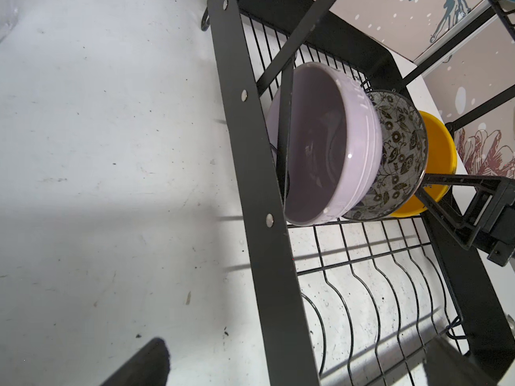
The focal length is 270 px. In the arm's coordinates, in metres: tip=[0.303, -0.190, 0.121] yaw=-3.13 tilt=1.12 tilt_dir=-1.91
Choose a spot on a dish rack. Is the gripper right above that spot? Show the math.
Dish rack: at (361, 288)
Where the gripper would land: (193, 359)
Offset right in the image ≈ 0.158 m
Offset up in the image ≈ 0.060 m
Image right, in the arm's axes = (cos(yaw), sin(yaw)) = (cos(-3.13), sin(-3.13)) = (-1.000, -0.012)
Image up, in the arm's axes = (-sin(yaw), cos(yaw)) = (0.012, -1.000)
Move = offset right × image right + offset up × image up = 0.158 × (-1.000, -0.012) + 0.060 × (0.012, -1.000) = (-0.157, -0.062) m
Goal = tip + move = (0.303, -0.190) + (-0.157, -0.062) = (0.146, -0.252) m
Length of the move = √((-0.157)² + (-0.062)²) = 0.169 m
Lined up (within 0.02 m)? 0.169 ≥ 0.02, so no
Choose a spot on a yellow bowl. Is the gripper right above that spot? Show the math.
Yellow bowl: at (443, 159)
Where the gripper would land: (193, 359)
Offset right in the image ≈ 0.198 m
Offset up in the image ≈ 0.171 m
Image right, in the arm's axes = (cos(yaw), sin(yaw)) = (cos(-3.13), sin(-3.13)) = (-1.000, -0.012)
Image up, in the arm's axes = (-sin(yaw), cos(yaw)) = (0.012, -1.000)
Move = offset right × image right + offset up × image up = 0.198 × (-1.000, -0.012) + 0.171 × (0.012, -1.000) = (-0.196, -0.173) m
Goal = tip + move = (0.303, -0.190) + (-0.196, -0.173) = (0.107, -0.363) m
Length of the move = √((-0.196)² + (-0.173)²) = 0.261 m
Lined up (within 0.02 m)? 0.261 ≥ 0.02, so no
